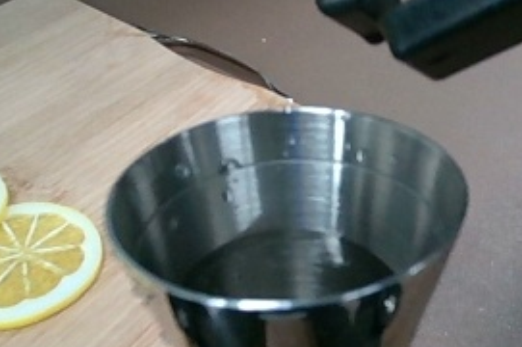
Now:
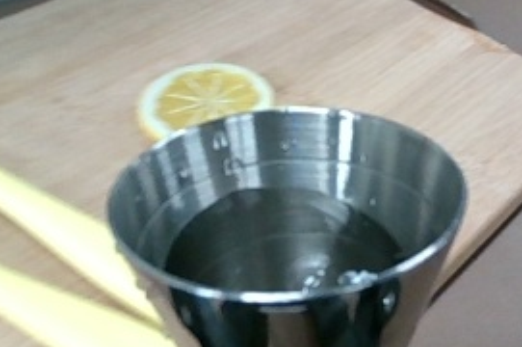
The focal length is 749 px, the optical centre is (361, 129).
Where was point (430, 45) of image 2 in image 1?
[207, 109]
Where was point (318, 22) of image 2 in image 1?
[82, 98]
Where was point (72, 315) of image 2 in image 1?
out of view
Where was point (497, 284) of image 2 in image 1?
out of view
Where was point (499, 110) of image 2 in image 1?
hidden
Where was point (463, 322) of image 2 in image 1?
out of view
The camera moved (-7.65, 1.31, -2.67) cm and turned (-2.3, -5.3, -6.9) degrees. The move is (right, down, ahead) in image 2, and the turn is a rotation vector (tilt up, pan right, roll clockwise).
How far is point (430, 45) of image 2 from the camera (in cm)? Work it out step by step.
Match in image 1: (207, 109)
Lens distortion: small
Without the rotation = (207, 109) rotated by (2.3, 5.3, 6.9) degrees = (283, 65)
Parallax in x = 283 - 430 = -147 px
Pixels from centre = 283 - 361 = -78 px
Depth = (focal length * move right - pixels from centre * move ahead) / parallax = (749 * (-7.65) - (-78) * (-2.67)) / (-147) = (-5729.85 - 208.26) / (-147) = -5938.11 / (-147) = 40.4 cm
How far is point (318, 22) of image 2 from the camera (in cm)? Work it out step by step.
Match in image 1: (82, 98)
Lens distortion: small
Without the rotation = (82, 98) rotated by (2.3, 5.3, 6.9) degrees = (165, 41)
Parallax in x = 165 - 318 = -153 px
Pixels from centre = 165 - 361 = -196 px
Depth = (focal length * move right - pixels from centre * move ahead) / parallax = (749 * (-7.65) - (-196) * (-2.67)) / (-153) = (-5729.85 - 523.32) / (-153) = -6253.17 / (-153) = 40.9 cm
